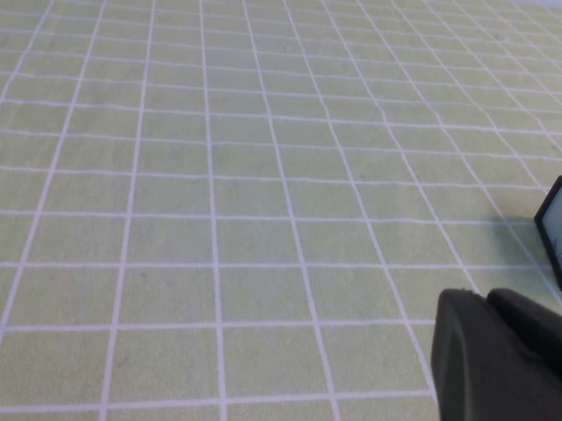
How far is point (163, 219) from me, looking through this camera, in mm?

313 mm.

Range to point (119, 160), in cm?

35.0 cm.

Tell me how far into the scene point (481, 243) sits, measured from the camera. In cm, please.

33.9 cm.

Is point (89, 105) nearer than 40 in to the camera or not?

Yep.

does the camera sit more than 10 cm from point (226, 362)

Yep.

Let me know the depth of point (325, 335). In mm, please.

266 mm.

